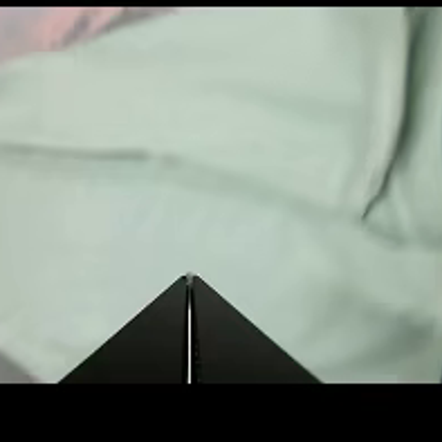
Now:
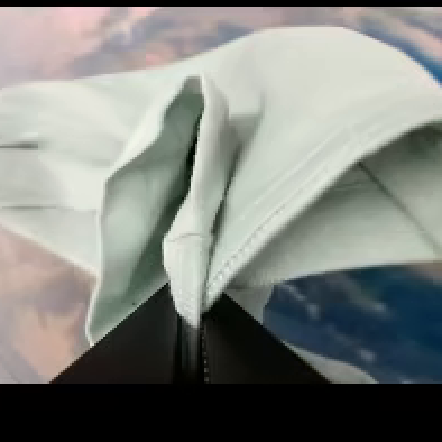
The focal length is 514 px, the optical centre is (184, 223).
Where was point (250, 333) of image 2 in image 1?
on the gripper
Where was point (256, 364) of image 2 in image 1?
on the gripper
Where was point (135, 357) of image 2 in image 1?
on the gripper
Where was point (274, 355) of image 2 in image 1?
on the gripper
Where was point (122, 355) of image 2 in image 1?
on the gripper
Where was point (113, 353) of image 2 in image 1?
on the gripper
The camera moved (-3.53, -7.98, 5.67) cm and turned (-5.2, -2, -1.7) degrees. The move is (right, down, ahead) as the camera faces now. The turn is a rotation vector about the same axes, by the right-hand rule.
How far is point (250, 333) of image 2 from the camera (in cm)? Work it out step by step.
In image 1: it moves with the camera, so can't triangulate
Depth: about 12.4 cm
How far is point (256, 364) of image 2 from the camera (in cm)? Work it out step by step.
In image 1: it moves with the camera, so can't triangulate
Depth: about 11.0 cm
